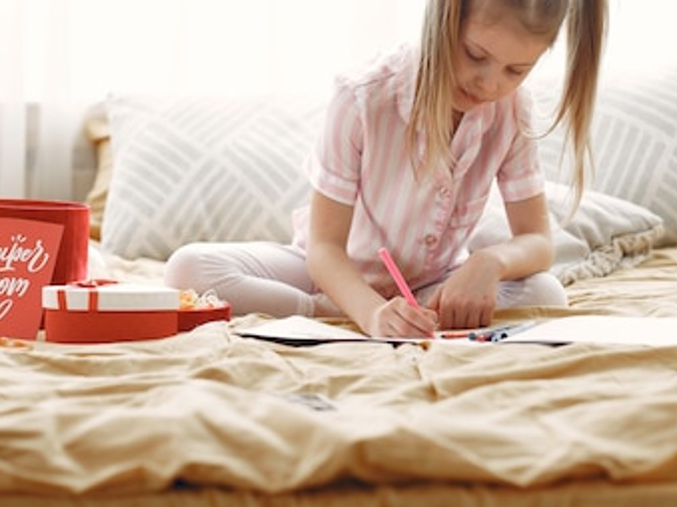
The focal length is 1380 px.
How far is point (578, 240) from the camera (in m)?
2.177
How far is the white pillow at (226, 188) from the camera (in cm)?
238.9
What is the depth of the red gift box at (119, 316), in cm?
146.5
